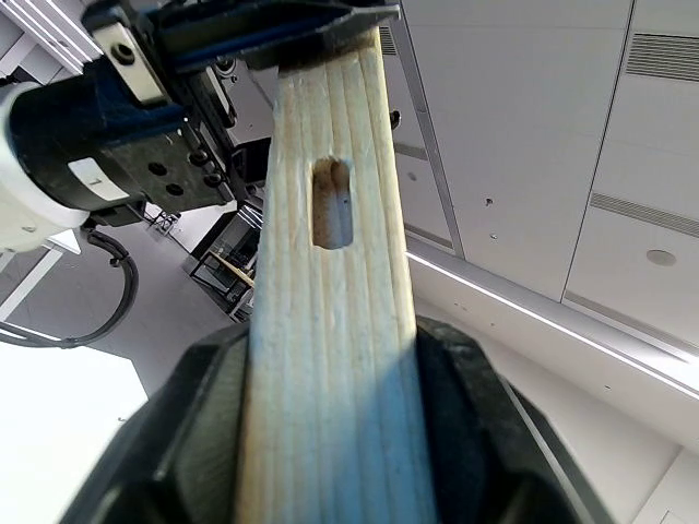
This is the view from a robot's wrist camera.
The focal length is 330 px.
Does the camera see the spot at pixel (364, 48) at a greater distance than the spot at pixel (261, 414)? Format: JSON
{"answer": true}
For this image, determine the depth of the spot at pixel (126, 27). (Unit: inches) Format: JSON
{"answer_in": 4.0}
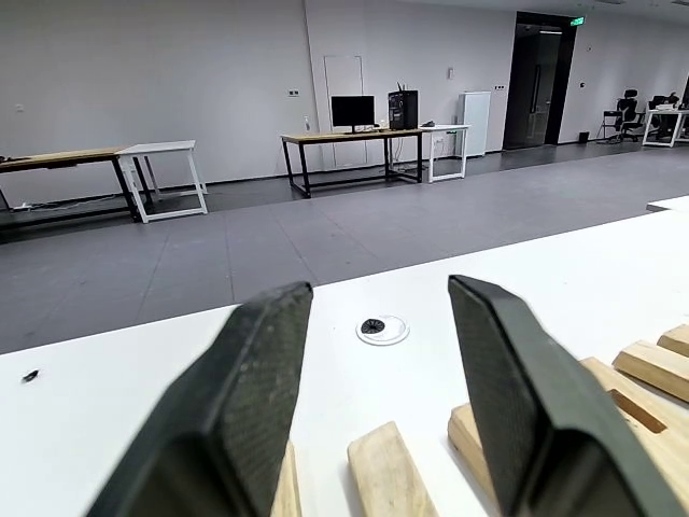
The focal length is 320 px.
Does the camera see the spot at pixel (430, 453) at a greater distance than the spot at pixel (558, 350)? Format: JSON
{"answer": true}
For this image, determine the depth of the spot at pixel (396, 364). (Unit: inches) Format: JSON
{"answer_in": 12.4}
